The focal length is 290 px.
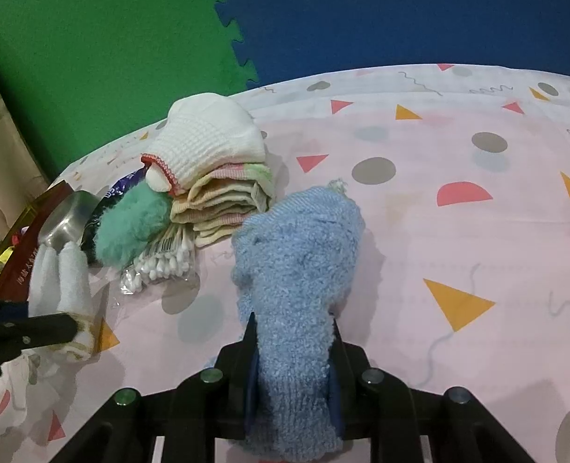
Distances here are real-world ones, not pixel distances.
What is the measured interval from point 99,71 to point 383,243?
0.630 m

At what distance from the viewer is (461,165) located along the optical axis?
0.167 m

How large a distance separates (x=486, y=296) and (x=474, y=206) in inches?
2.38

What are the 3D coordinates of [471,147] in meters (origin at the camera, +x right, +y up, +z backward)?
(0.140, 0.065, -0.177)

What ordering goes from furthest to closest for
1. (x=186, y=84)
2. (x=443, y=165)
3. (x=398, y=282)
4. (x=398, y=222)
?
(x=186, y=84) → (x=443, y=165) → (x=398, y=222) → (x=398, y=282)

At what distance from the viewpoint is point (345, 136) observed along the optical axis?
0.233 meters

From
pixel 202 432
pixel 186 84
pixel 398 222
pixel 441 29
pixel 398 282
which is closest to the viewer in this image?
pixel 202 432

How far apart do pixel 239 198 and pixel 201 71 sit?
1.205 feet

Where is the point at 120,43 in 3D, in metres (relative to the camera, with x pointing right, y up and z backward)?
(-0.307, 0.356, -0.385)

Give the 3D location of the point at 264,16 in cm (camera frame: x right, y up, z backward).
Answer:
(-3.0, 31.1, -32.7)

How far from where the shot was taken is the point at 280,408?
0.078 m

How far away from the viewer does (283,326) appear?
0.091 meters

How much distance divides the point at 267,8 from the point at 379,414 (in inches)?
17.68

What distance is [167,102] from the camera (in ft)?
1.534

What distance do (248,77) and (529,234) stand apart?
0.433 m

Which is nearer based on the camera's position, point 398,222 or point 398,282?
point 398,282

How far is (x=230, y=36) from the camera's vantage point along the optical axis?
363mm

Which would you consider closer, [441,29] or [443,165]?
[443,165]

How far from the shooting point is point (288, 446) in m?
0.075

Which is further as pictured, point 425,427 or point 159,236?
point 159,236

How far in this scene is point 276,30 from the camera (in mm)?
341

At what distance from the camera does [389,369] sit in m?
0.102

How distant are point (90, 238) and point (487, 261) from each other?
28.4cm
